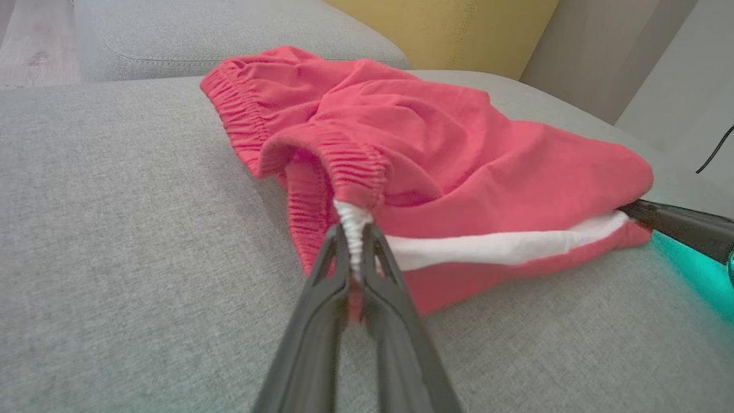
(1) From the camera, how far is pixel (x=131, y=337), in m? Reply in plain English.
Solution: Relative to the camera, pixel (x=131, y=337) sits at a depth of 0.113 m.
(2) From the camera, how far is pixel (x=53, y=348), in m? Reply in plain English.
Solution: Relative to the camera, pixel (x=53, y=348) sits at a depth of 0.104 m.
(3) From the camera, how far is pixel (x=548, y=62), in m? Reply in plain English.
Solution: Relative to the camera, pixel (x=548, y=62) sits at a depth of 0.843 m.
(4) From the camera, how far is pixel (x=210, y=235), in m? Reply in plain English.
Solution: Relative to the camera, pixel (x=210, y=235) sits at a depth of 0.154 m.
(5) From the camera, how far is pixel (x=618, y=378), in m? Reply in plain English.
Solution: Relative to the camera, pixel (x=618, y=378) sits at a depth of 0.163 m.
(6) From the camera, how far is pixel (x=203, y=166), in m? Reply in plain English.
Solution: Relative to the camera, pixel (x=203, y=166) sits at a depth of 0.190 m.
